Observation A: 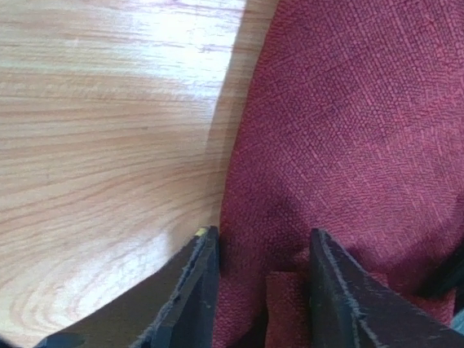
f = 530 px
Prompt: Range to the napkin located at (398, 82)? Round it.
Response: About 6 inches

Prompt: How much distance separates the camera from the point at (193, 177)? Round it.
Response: About 6 inches

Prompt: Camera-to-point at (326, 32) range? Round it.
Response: About 6 inches

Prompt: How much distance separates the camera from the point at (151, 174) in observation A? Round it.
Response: About 6 inches

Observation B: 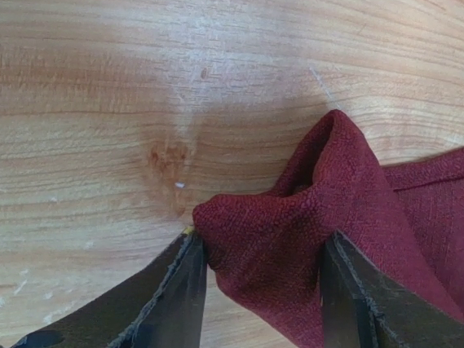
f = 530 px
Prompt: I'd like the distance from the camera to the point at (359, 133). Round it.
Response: About 7 inches

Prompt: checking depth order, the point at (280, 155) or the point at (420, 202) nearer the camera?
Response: The point at (280, 155)

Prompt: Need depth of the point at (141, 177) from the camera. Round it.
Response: About 6 inches

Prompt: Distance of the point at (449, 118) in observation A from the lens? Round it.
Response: About 6 inches

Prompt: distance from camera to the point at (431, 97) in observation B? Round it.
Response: About 7 inches

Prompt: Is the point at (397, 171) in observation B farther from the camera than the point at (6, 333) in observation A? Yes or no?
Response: Yes

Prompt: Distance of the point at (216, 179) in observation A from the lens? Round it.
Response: About 6 inches

